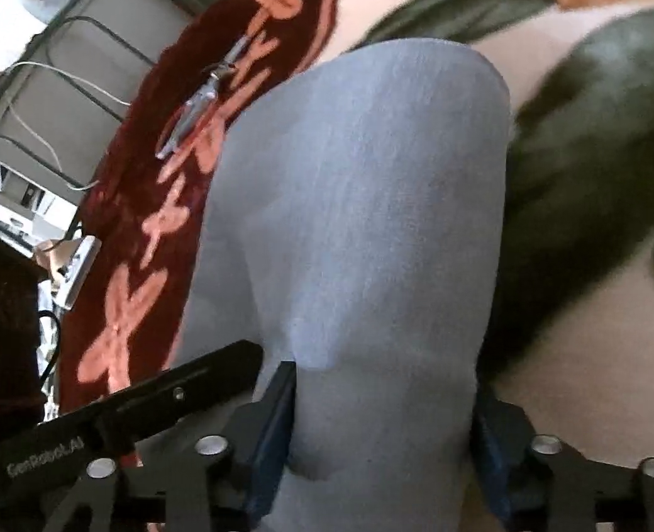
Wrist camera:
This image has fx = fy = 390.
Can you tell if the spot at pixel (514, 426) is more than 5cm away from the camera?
yes
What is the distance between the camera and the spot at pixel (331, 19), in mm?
349mm
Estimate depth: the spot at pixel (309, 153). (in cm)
14.5cm
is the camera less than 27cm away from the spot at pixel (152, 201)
no
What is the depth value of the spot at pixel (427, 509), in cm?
8.5cm
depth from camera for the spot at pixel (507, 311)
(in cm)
12.0cm
